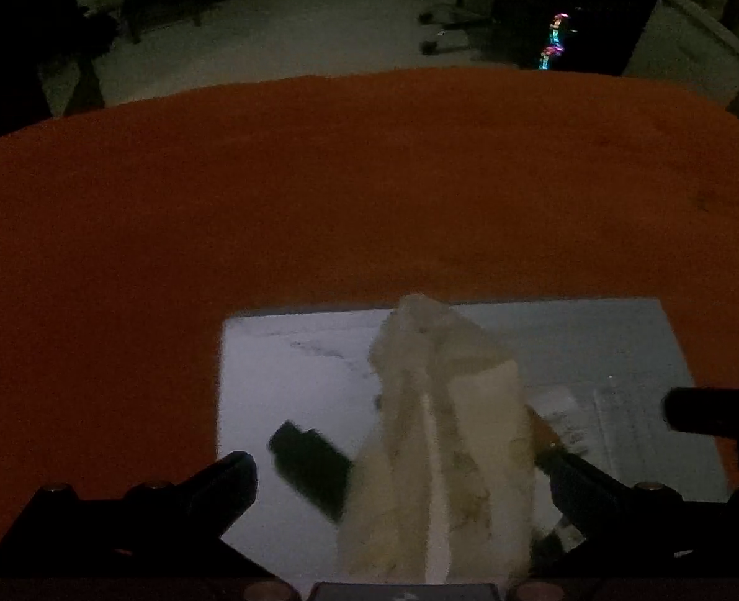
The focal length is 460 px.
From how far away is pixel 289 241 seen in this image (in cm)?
44.7

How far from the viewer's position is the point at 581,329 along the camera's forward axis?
351 mm

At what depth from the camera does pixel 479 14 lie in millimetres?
1764

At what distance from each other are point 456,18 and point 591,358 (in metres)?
1.99

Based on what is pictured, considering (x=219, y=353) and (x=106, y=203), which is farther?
(x=106, y=203)

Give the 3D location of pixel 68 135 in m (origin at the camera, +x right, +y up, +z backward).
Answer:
(-0.453, 0.262, -0.570)

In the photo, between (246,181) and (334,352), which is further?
(246,181)

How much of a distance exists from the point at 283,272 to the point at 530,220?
26.4 cm

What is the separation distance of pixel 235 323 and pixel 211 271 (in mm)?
91

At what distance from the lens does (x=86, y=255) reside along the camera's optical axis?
0.43 metres

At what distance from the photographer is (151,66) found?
5.540 feet

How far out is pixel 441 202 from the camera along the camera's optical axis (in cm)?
48.7

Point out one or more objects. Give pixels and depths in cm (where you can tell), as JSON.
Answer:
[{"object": "crumpled pale tissue", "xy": [440, 446]}, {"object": "orange tablecloth", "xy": [347, 185], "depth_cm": 49.5}]

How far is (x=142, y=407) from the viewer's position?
344mm

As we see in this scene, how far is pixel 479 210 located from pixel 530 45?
1.23m

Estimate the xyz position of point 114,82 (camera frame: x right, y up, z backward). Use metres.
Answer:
(-1.093, 0.962, -1.636)

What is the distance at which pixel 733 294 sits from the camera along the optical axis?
1.465 feet

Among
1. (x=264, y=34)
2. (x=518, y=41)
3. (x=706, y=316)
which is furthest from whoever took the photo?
(x=264, y=34)
